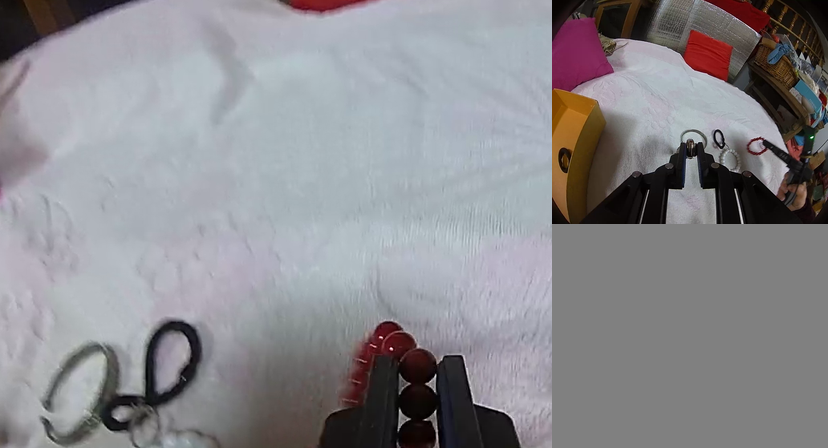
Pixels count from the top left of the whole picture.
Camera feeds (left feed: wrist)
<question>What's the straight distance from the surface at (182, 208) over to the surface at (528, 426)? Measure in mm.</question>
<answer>Approx. 245 mm</answer>
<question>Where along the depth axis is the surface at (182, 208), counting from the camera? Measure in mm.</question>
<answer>Approx. 322 mm</answer>
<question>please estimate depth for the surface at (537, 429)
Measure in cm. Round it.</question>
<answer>Approx. 14 cm</answer>
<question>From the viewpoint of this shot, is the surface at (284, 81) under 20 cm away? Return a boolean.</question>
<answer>False</answer>
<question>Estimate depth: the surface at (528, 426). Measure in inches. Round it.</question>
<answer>Approx. 6 in</answer>
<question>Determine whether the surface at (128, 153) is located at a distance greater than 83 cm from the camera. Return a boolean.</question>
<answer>False</answer>
